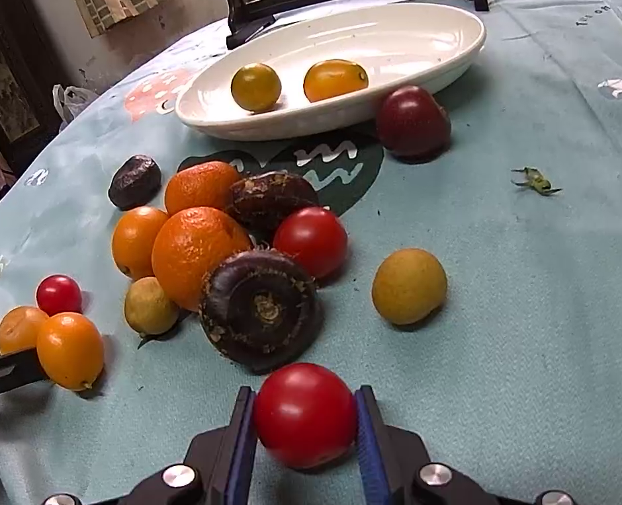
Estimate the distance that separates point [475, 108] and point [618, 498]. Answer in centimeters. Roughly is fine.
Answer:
About 23 centimeters
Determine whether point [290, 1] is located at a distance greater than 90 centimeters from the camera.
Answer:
No
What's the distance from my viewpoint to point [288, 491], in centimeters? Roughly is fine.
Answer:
About 11 centimeters
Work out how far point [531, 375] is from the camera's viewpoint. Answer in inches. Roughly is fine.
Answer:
About 4 inches
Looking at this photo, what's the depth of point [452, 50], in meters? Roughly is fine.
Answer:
About 0.29 meters
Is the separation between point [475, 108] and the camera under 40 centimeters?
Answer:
Yes
